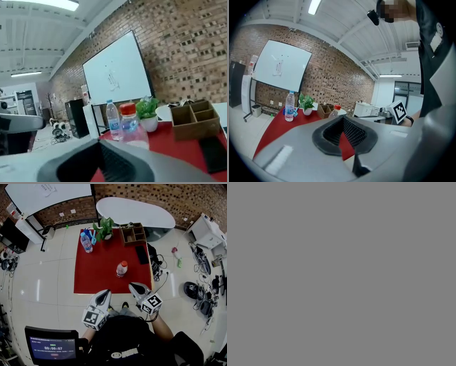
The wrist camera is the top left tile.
Q1. The spot at column 104, row 17 to the red-capped bottle @ column 129, row 122, how far in m? No need to be exact.
A1. 2.27

Q2. Say the depth of the spot at column 183, row 143. (Unit: m) No need to be exact.
A2. 0.32

Q3. How far is the spot at column 104, row 17 from where the picture was taken in m? No need to be exact.
A3. 1.76

Q4. Looking at this photo, is the red-capped bottle @ column 129, row 122 or the spot at column 32, row 133 farther from where the picture was taken?
A4. red-capped bottle @ column 129, row 122

